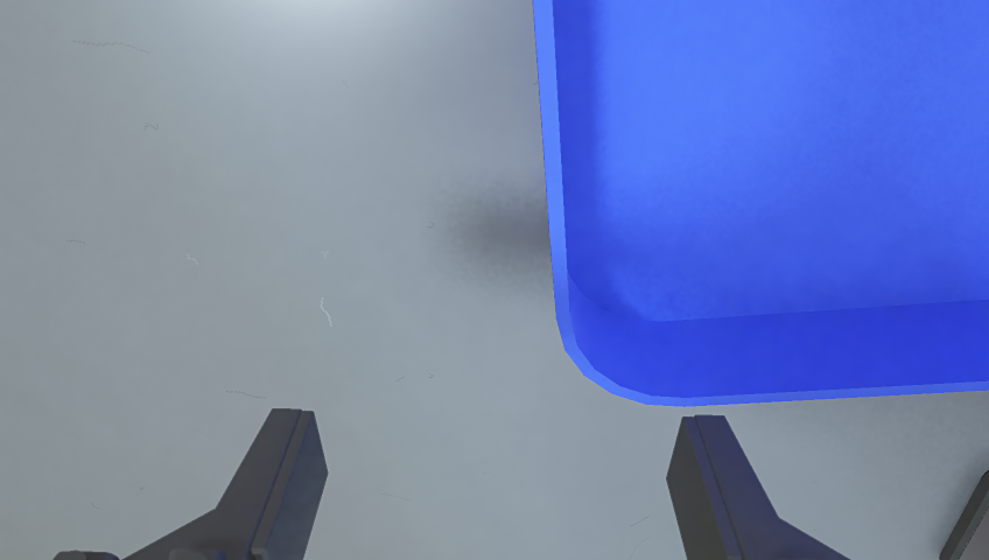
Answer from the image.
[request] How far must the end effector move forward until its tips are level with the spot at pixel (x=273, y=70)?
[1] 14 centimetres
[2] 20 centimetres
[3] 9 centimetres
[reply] 3
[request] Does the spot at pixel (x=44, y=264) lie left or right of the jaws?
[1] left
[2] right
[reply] 1
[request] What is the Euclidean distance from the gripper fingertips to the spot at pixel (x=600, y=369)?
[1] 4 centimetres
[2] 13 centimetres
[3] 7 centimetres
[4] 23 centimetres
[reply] 3
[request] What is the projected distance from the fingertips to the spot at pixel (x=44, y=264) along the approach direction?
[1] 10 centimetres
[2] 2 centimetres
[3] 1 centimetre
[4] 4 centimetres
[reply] 1
